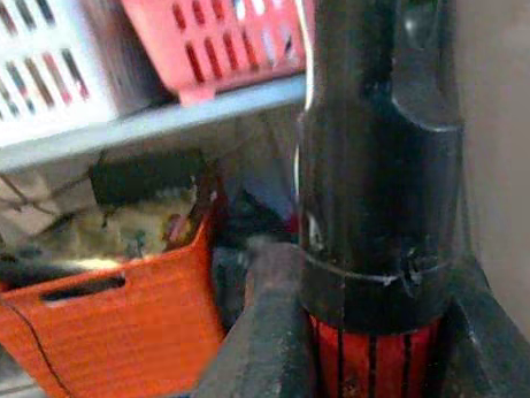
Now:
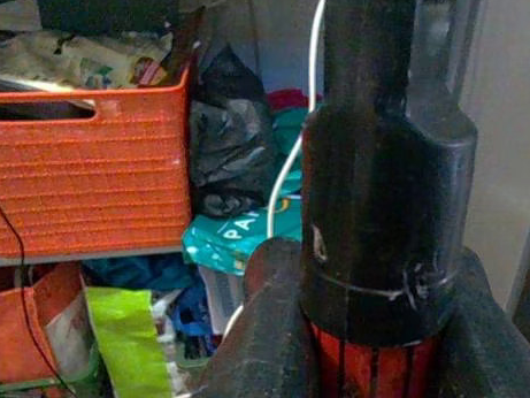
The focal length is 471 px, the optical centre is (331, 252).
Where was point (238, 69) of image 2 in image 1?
[253, 208]
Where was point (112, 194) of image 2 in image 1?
[152, 348]
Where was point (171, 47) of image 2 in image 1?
[196, 199]
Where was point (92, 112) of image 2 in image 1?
[124, 281]
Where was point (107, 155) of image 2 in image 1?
[141, 315]
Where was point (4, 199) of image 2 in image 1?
[60, 368]
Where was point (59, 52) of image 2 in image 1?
[105, 225]
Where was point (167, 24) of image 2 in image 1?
[192, 178]
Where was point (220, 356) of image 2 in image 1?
on the gripper
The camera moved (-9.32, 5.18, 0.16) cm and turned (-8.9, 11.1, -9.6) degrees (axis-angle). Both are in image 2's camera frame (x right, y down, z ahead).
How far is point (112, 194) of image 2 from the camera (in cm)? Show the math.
Match in image 1: (152, 348)
Lens distortion: small
With the camera's turn undone = (152, 348) rotated by (8.9, -11.1, 9.6) degrees = (33, 238)
Shift in x = 33 − 112 = -79 px
Pixels from centre = 33 − 331 = -298 px
Depth = (focal length × move right − pixels from centre × move ahead) / shift = (471 × (-9.32) − (-298) × 0.16) / (-79) = (-4389.72 − (-47.68)) / (-79) = -4342.04 / (-79) = 55.0 cm
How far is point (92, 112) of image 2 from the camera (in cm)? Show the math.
Match in image 1: (124, 281)
Lens distortion: small
With the camera's turn undone = (124, 281) rotated by (8.9, -11.1, 9.6) degrees = (5, 159)
Shift in x = 5 − 92 = -87 px
Pixels from centre = 5 − 331 = -326 px
Depth = (focal length × move right − pixels from centre × move ahead) / shift = (471 × (-9.32) − (-326) × 0.16) / (-87) = (-4389.72 − (-52.16)) / (-87) = -4337.56 / (-87) = 49.9 cm
